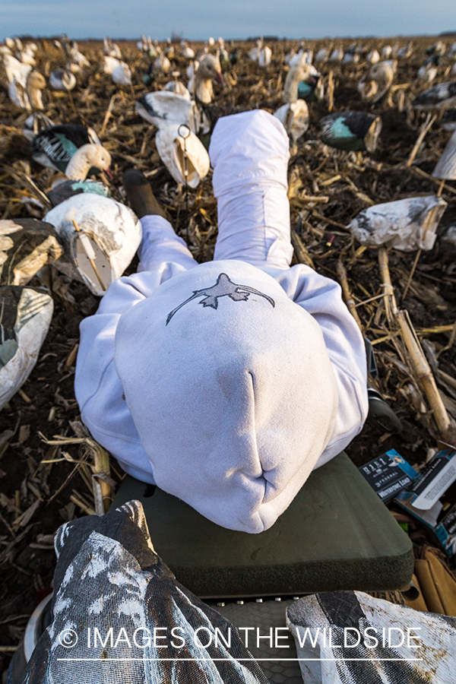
sensor-to-blue goose decoy located at <61, 144> distance (centimeters) ... 145
the decoy head located at <88, 161> depth (centimeters) ... 137
camera depth of the white snow goose decoy located at <95, 239> (centimeters) ... 100
lens-to-spot at <437, 289> distance (centimeters) ... 127
depth reading for the spot at <353, 505> (centimeters) ... 67
the decoy head located at <88, 161> to the white snow goose decoy located at <95, 239> dist (centimeters) ... 54
straight-line distance the blue goose decoy located at <61, 144> to the spot at <437, 289> (centimeters) ... 142
farther target (the spot at <322, 487>, the spot at <372, 565>) ... spot at <322, 487>
